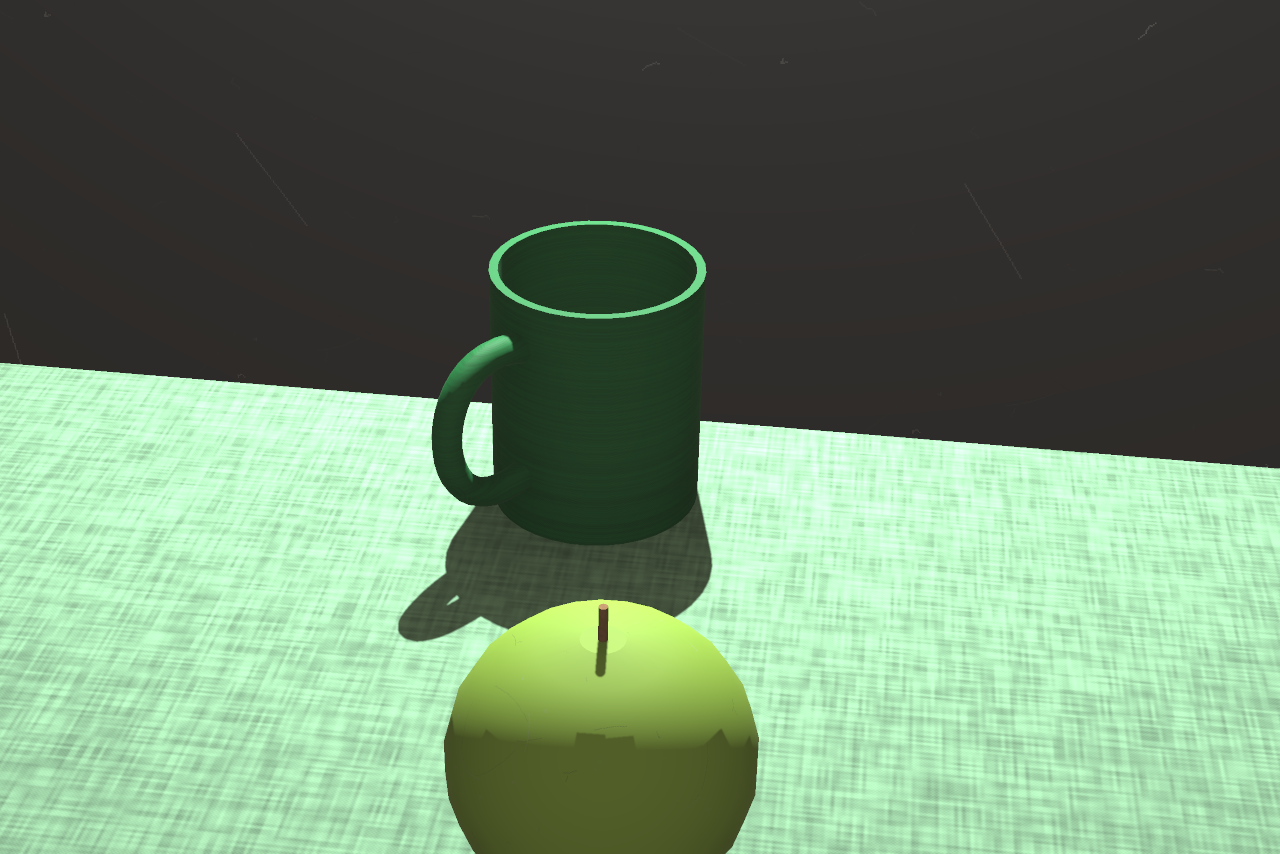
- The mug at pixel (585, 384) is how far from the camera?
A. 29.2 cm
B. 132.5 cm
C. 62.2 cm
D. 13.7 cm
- C
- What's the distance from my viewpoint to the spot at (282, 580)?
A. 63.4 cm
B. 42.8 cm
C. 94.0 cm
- A
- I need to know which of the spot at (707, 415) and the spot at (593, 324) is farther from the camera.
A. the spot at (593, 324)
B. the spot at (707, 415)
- B
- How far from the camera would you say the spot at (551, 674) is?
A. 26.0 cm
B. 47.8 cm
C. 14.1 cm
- B
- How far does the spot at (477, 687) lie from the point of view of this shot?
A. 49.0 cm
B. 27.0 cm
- A
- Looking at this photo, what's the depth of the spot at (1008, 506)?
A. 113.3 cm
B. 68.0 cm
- B
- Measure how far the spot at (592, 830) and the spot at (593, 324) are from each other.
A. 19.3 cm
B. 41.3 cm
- A
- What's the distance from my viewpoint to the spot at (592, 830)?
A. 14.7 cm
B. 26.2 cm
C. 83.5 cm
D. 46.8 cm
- D
